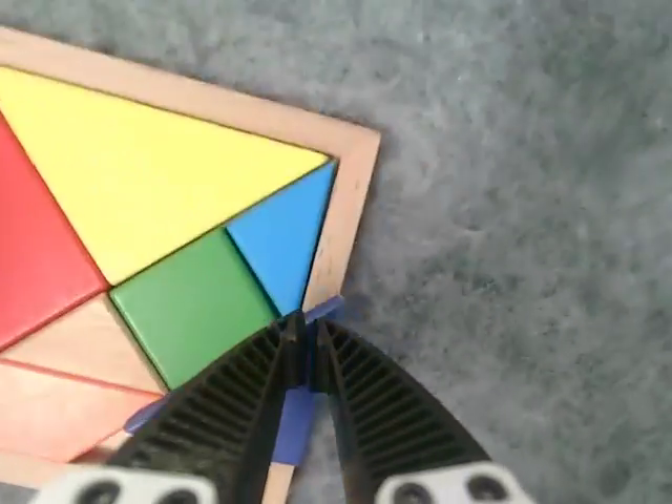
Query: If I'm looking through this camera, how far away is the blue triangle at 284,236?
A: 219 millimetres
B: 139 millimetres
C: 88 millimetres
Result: B
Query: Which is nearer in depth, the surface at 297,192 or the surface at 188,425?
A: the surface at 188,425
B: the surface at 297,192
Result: A
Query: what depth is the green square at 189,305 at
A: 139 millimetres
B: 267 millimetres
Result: A
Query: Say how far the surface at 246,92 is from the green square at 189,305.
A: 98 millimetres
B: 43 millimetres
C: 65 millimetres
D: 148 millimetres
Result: C
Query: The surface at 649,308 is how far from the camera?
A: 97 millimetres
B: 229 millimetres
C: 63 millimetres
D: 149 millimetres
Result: D
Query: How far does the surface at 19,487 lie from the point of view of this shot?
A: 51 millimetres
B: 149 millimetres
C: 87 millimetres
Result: B
